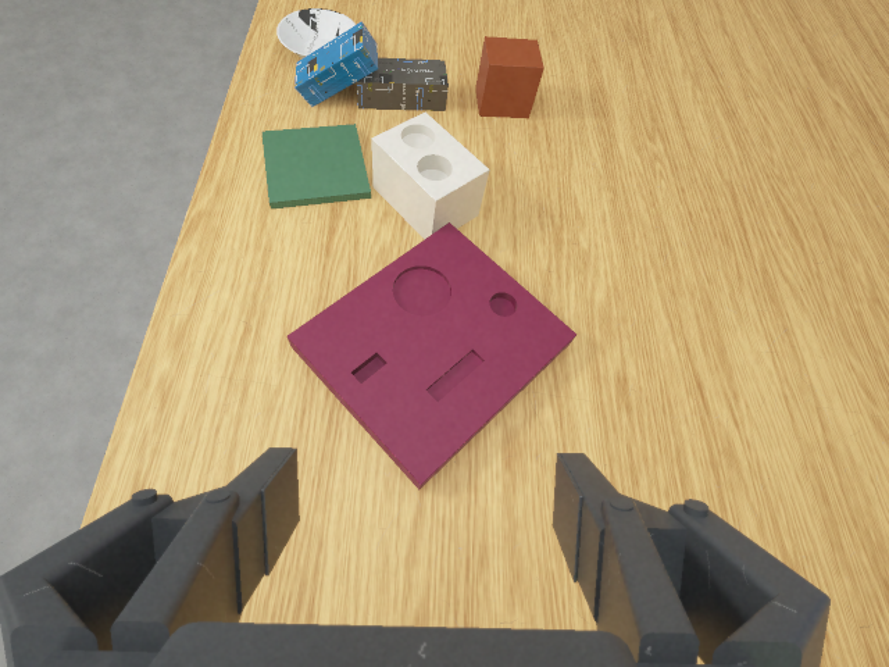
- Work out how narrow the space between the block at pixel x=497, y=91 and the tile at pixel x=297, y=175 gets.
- 14 cm
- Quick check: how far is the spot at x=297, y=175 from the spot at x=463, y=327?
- 23 cm
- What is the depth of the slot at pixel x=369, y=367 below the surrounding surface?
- 1 cm
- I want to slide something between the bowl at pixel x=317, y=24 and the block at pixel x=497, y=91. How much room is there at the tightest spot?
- 15 cm
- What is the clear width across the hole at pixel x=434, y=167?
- 3 cm
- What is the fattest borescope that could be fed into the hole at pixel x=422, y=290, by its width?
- 5 cm
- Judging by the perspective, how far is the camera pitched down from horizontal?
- 62°
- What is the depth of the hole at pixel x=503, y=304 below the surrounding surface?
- 1 cm
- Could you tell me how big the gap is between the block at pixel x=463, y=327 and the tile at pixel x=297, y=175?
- 8 cm
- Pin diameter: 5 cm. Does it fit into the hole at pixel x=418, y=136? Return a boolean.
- false
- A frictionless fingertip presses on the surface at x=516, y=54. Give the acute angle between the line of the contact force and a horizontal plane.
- 90°
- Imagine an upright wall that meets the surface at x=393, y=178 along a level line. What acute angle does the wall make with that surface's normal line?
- 90°
